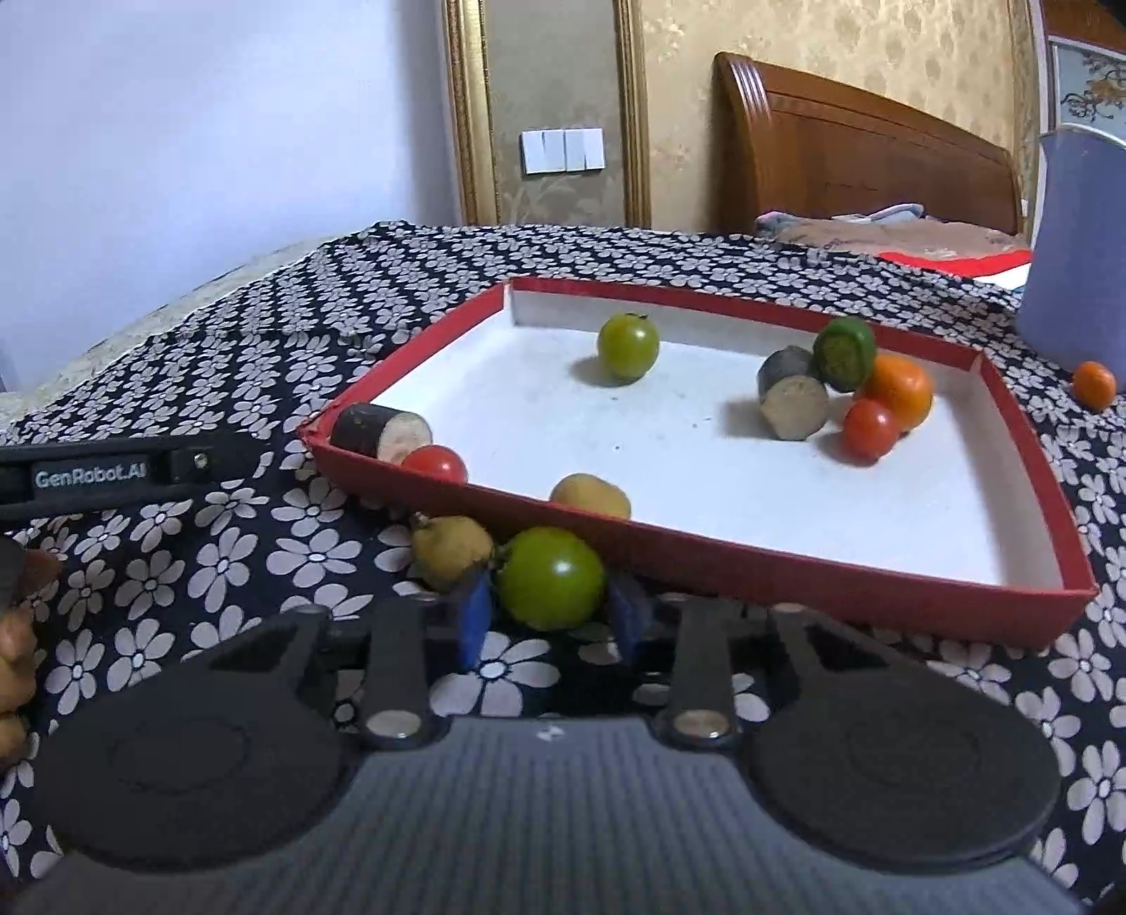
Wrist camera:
the small red tomato at x=870, y=430 depth value: 20.3 cm
the small tan fruit depth value: 16.9 cm
the shallow red tray depth value: 13.9 cm
the black floral cloth depth value: 19.0 cm
the dark cut stick depth value: 21.7 cm
the green tomato at x=628, y=347 depth value: 27.2 cm
the green tomato at x=628, y=347 physical width: 3.4 cm
